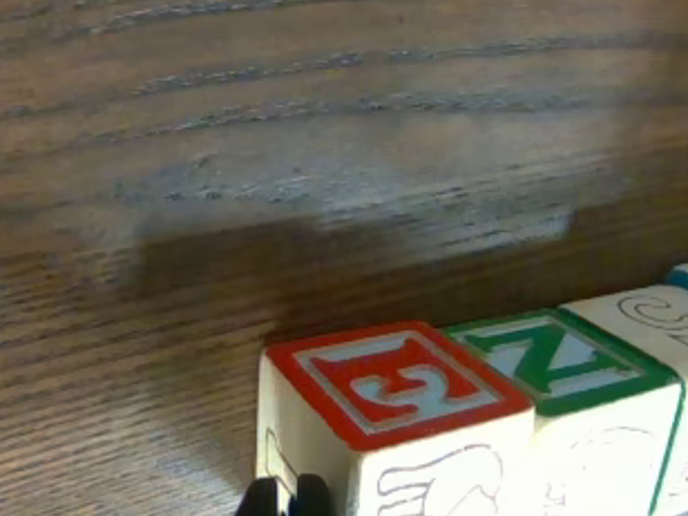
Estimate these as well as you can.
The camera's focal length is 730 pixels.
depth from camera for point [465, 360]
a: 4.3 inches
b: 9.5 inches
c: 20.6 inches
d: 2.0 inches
a
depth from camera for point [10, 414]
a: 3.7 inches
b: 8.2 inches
a
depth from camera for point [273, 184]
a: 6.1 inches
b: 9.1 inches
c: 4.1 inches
c
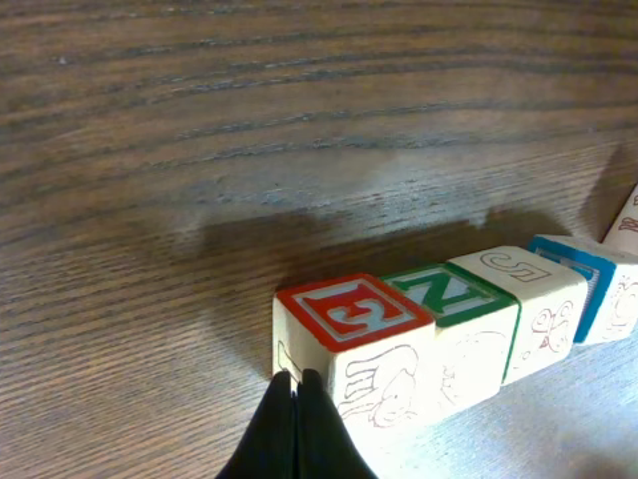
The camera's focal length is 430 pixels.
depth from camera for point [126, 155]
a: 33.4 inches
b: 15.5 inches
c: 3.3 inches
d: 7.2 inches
c
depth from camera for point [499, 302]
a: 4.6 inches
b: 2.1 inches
a
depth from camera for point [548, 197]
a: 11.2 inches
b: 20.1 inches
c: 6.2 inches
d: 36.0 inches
c
